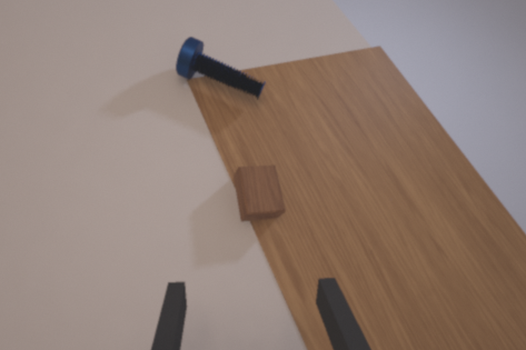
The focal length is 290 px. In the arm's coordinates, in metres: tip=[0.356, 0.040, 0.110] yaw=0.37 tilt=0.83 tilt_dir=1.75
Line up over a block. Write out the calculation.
Block: at (258, 192)
Spot straight below the gripper: (217, 297)
Offset right in the picture ≈ 0.029 m
Offset up in the picture ≈ 0.076 m
Picture right, in the arm's axes = (cos(yaw), sin(yaw)) = (cos(0.37), sin(0.37)) = (0.932, 0.362)
Picture up, in the arm's axes = (-sin(yaw), cos(yaw)) = (-0.362, 0.932)
Move = offset right · picture right + offset up · picture up = 0.029 · (0.932, 0.362) + 0.076 · (-0.362, 0.932) = (0.000, 0.081) m
New position = tip + move = (0.356, 0.040) + (0.000, 0.081) = (0.356, 0.121) m
Length of the move = √(0.000² + 0.081²) = 0.081 m
Already lined up (within 0.02 m)? 0.081 ≥ 0.02, so no
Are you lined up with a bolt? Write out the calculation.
Bolt: at (214, 69)
Spot straight below the gripper: (217, 297)
Offset right in the picture ≈ -0.007 m
Offset up in the picture ≈ 0.199 m
Picture right, in the arm's axes = (cos(yaw), sin(yaw)) = (cos(0.37), sin(0.37)) = (0.932, 0.362)
Picture up, in the arm's axes = (-sin(yaw), cos(yaw)) = (-0.362, 0.932)
Move = offset right · picture right + offset up · picture up = -0.007 · (0.932, 0.362) + 0.199 · (-0.362, 0.932) = (-0.079, 0.183) m
New position = tip + move = (0.356, 0.040) + (-0.079, 0.183) = (0.277, 0.223) m
Length of the move = √((-0.079)² + 0.183²) = 0.199 m
Lined up (within 0.02 m)? 0.199 ≥ 0.02, so no
